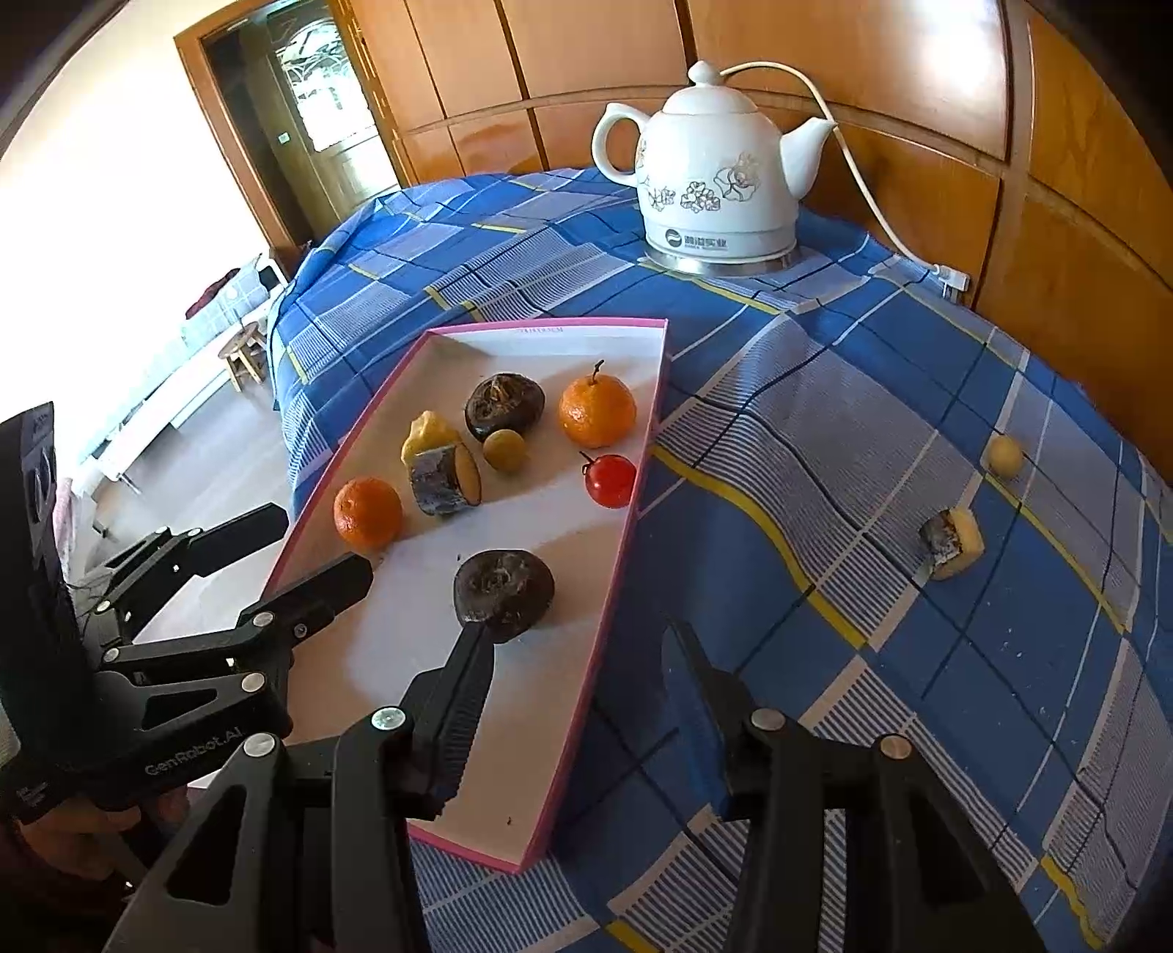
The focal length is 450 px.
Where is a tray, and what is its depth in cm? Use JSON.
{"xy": [360, 663], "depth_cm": 20.4}
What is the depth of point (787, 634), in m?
0.177
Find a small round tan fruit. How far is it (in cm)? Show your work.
Pixel: (506, 454)
Opposite edges: (500, 429), (509, 473)
Apparent span = √((509 - 500)² + (473 - 429)²) = 45 px
Physical span ≈ 2.4 cm
Distance from the camera = focal length · physical span / apparent span = 450 · 2.4 / 45 = 24.0 cm
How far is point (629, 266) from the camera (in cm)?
37.6
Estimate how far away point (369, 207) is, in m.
0.667
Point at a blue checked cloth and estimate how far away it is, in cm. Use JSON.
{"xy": [836, 402], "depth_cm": 23.7}
